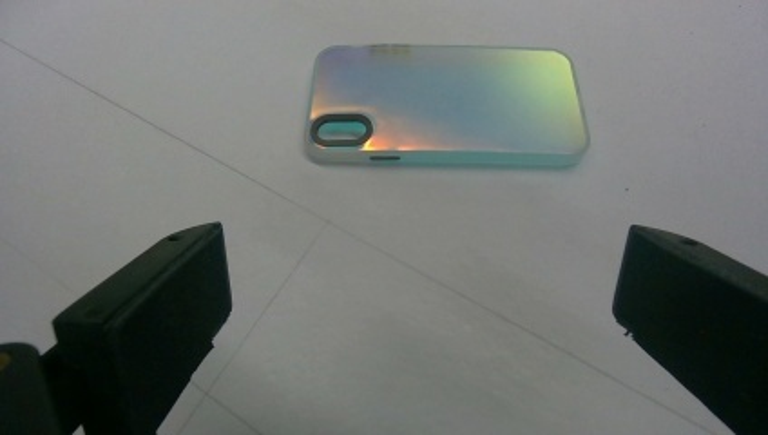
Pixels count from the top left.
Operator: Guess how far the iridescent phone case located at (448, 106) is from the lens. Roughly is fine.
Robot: It's roughly 0.22 m from the lens.
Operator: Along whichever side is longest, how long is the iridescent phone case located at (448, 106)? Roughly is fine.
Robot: I'd guess 0.15 m.
